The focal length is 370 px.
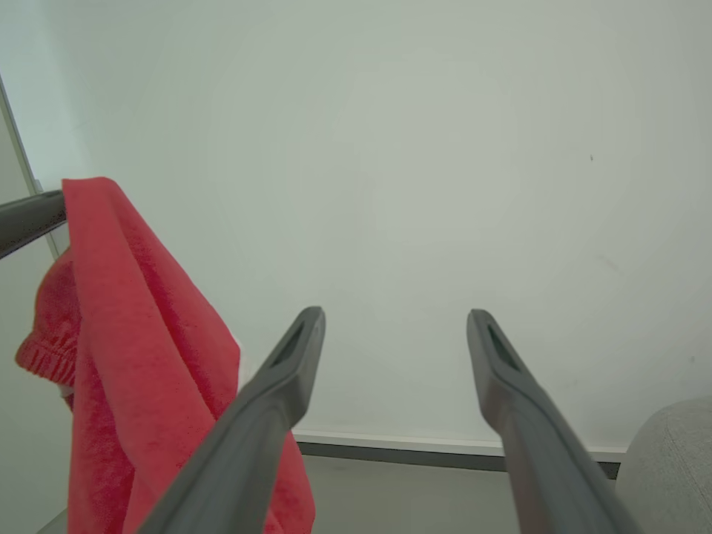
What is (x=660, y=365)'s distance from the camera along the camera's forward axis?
0.527 meters

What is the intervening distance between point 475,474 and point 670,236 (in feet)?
1.902

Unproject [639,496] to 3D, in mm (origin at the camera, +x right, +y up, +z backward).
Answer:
(288, -234, -310)

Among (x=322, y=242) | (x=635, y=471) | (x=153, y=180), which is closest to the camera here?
(x=635, y=471)

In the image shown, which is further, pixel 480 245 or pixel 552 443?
pixel 480 245

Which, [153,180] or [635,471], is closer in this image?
[635,471]

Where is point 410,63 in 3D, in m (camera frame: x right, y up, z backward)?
(0.084, 0.313, -0.571)

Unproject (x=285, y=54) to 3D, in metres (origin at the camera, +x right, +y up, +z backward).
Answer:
(-0.116, 0.354, -0.642)

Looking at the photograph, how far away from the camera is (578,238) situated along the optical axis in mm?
535

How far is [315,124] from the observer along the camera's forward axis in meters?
0.657

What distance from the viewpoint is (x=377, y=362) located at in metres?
0.737

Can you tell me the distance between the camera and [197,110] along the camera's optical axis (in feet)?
2.426

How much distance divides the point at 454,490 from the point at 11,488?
0.840 metres

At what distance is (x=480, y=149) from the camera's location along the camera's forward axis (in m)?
0.562

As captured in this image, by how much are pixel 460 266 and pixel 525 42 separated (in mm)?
344

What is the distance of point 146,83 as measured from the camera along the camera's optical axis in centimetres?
76.5

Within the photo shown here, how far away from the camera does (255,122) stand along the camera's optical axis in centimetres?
70.0

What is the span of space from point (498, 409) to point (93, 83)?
1018 millimetres

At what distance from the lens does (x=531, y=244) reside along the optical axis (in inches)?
22.23

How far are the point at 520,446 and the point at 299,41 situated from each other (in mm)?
704

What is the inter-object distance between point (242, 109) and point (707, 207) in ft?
2.540

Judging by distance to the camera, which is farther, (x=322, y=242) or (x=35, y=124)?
(x=35, y=124)

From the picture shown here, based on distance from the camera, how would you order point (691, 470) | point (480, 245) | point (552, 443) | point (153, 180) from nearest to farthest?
1. point (552, 443)
2. point (691, 470)
3. point (480, 245)
4. point (153, 180)
